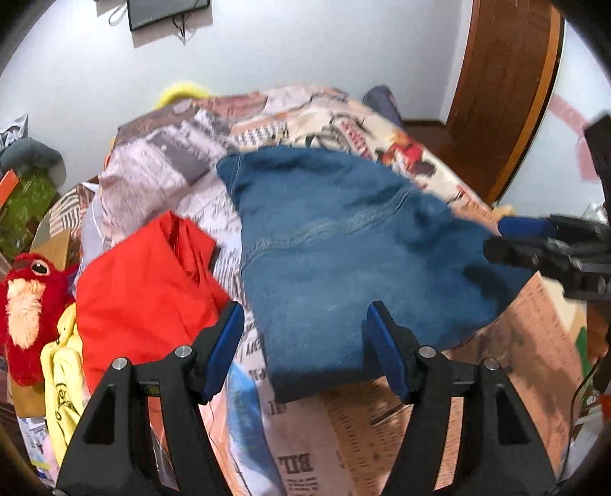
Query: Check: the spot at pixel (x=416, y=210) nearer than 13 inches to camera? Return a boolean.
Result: true
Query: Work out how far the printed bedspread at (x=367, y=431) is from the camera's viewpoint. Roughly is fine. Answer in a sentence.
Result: It's about 6 inches away.
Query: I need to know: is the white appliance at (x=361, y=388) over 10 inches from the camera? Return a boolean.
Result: I can't see the white appliance here.
